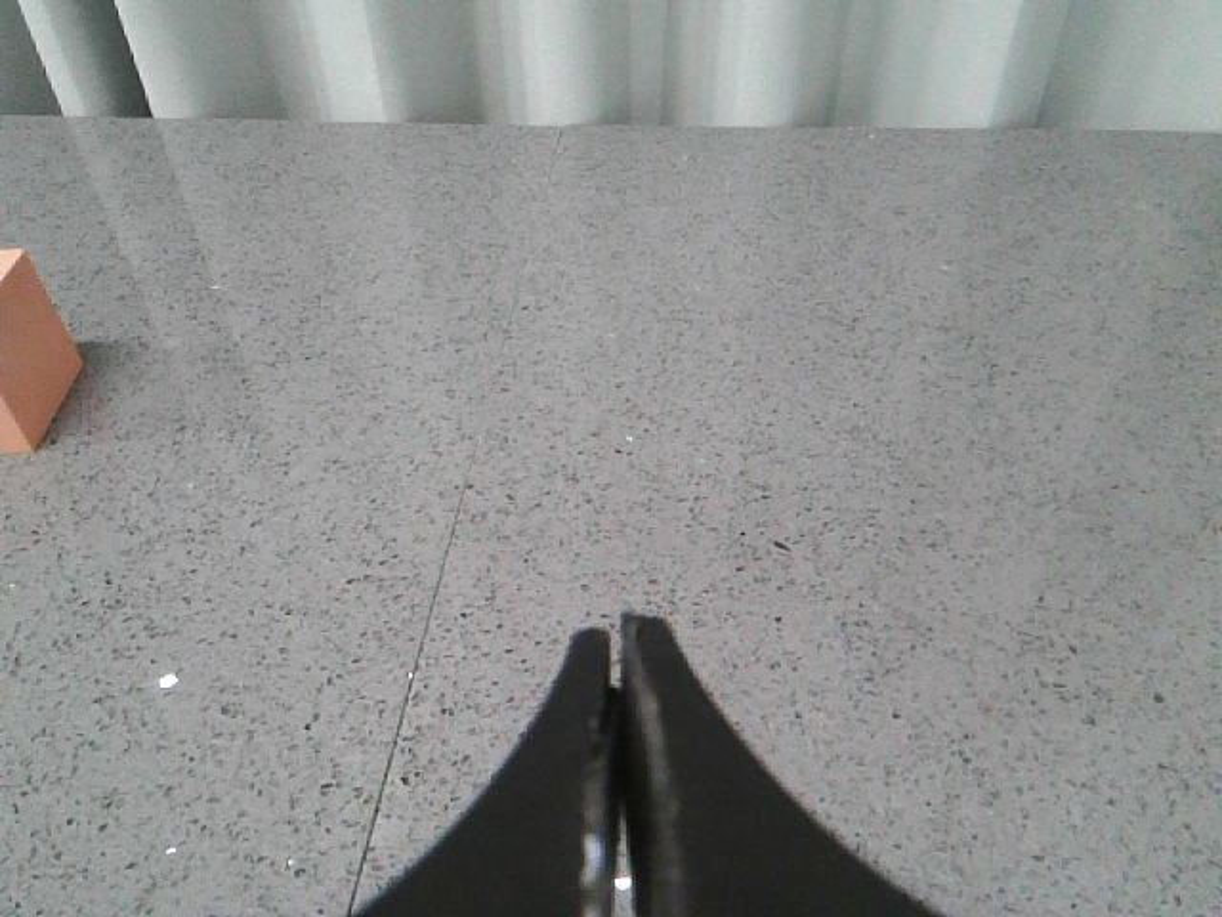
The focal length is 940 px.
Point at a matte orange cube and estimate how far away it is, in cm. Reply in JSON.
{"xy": [41, 358], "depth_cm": 40.0}
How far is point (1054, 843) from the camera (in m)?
0.27
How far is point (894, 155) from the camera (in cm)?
57.9
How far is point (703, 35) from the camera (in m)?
0.60
